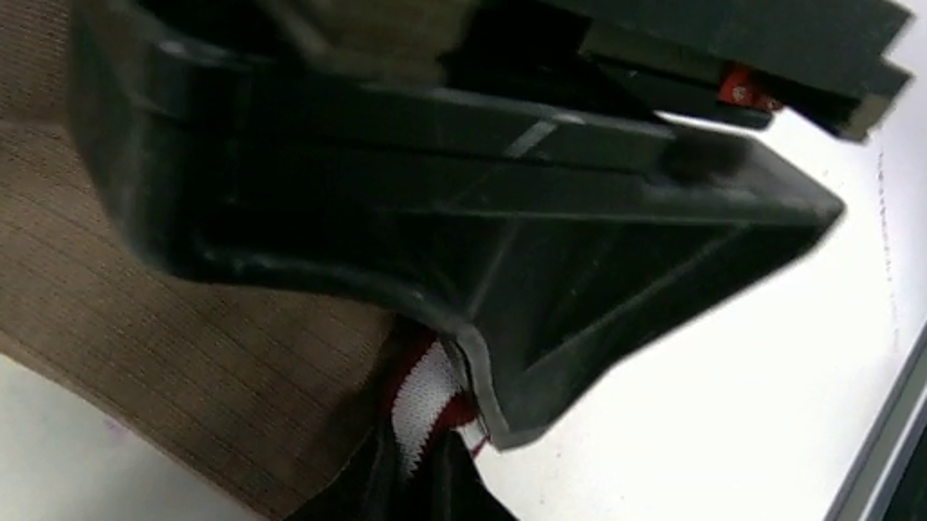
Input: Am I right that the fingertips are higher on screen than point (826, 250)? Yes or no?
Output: No
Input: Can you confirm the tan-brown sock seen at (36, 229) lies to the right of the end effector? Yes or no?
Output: No
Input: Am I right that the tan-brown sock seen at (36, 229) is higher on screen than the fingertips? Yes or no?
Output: Yes
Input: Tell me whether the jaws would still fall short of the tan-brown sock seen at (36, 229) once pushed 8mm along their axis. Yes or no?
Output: Yes
